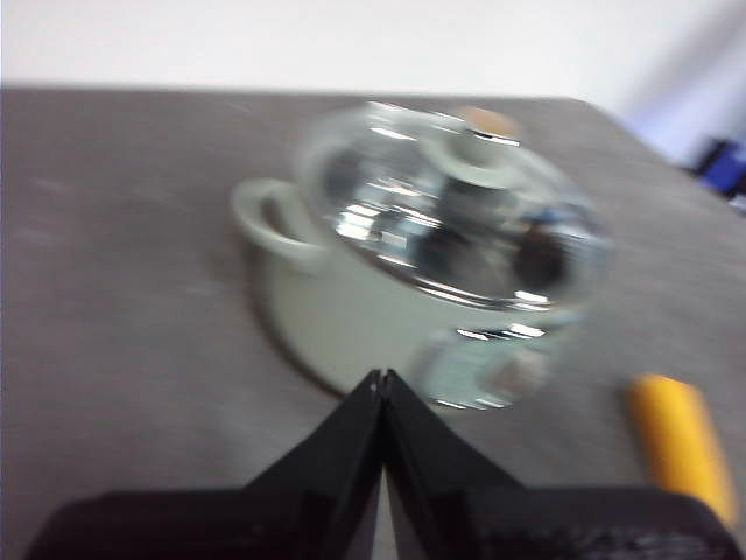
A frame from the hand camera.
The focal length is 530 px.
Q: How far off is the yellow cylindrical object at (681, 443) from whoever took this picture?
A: Around 42.4 centimetres
